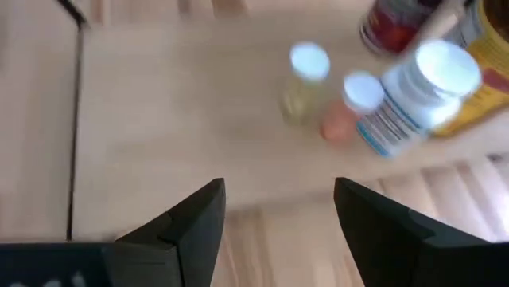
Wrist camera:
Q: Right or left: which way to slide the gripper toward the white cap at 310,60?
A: right
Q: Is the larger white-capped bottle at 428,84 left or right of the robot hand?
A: right
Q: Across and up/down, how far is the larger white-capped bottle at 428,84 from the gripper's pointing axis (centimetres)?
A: 8.6 right, 3.7 up
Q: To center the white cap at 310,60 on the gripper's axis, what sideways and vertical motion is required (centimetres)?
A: 2.3 right, 4.8 up
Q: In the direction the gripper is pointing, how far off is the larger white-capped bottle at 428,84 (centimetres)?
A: 5.3
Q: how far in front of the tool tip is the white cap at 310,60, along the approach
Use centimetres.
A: 8.2
